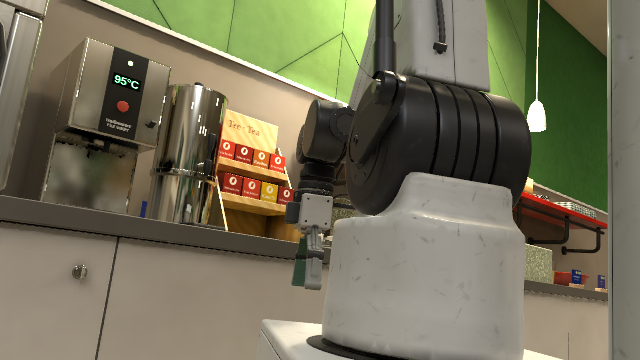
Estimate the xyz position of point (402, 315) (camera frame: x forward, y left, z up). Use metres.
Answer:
(0.358, -0.059, -0.098)

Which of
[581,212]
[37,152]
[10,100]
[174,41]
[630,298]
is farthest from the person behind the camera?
[581,212]

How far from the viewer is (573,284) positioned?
234.5cm

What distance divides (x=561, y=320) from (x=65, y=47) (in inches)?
88.41

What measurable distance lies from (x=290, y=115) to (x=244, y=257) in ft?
3.285

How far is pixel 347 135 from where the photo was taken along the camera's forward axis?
74.5cm

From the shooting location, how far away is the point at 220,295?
1.138m

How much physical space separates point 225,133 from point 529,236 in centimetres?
236.6

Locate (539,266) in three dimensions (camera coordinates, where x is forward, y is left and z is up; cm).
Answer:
(223.4, -98.6, -38.9)

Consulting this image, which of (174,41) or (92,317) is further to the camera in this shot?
(174,41)

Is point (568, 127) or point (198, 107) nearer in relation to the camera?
point (198, 107)

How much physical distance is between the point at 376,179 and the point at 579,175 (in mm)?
4079

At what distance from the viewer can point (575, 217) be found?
319.2cm

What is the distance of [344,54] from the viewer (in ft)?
7.609

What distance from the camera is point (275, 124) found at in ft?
6.638

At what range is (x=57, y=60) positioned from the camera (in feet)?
4.948

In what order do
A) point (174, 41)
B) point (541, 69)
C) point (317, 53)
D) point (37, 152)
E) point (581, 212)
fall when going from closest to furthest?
point (37, 152), point (174, 41), point (317, 53), point (581, 212), point (541, 69)

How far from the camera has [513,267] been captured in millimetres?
382

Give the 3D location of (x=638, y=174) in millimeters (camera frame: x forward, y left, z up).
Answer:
(254, -163, 3)

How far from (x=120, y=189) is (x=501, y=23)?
9.291 feet

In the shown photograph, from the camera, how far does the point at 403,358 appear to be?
13.97 inches

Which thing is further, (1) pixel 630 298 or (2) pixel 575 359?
(2) pixel 575 359

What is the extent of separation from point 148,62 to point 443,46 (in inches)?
40.43
